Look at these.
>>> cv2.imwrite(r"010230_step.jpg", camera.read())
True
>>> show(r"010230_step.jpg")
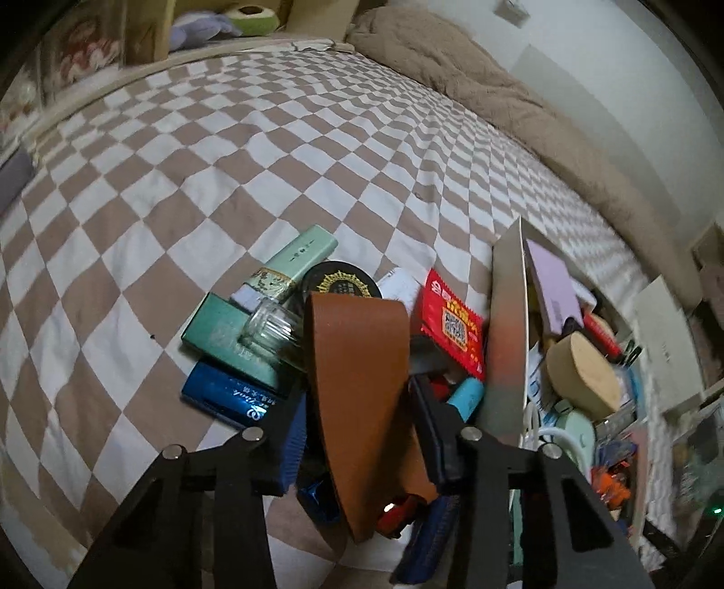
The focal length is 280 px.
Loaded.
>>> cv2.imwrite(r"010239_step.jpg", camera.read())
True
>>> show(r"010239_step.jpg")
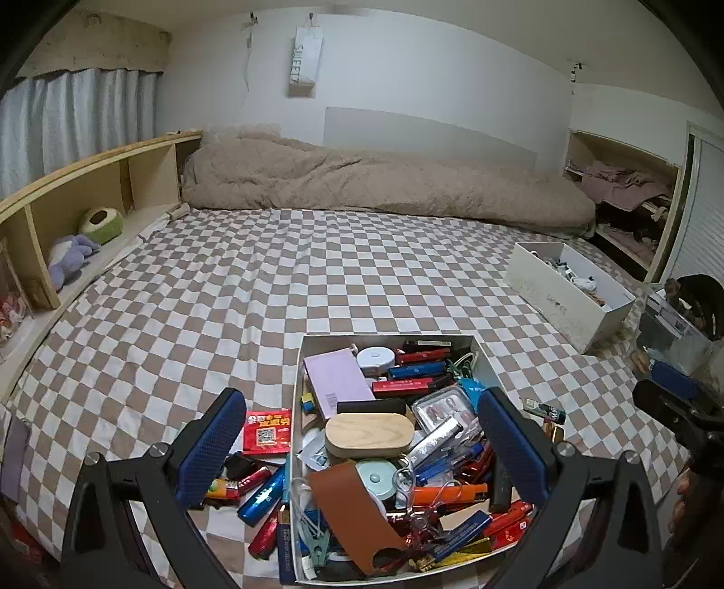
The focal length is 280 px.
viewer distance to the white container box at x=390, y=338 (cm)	40.6
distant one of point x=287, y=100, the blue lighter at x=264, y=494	point x=287, y=100
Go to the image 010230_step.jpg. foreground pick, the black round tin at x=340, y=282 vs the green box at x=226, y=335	green box
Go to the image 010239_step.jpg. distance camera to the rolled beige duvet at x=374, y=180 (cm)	99.4
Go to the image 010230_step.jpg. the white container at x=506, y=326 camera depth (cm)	17.5
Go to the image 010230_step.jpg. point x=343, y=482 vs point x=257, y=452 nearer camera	point x=257, y=452
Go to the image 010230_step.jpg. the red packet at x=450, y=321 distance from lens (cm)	17.3
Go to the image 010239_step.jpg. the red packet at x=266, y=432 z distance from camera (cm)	29.7
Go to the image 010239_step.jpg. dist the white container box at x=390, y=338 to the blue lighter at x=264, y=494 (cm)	27.2
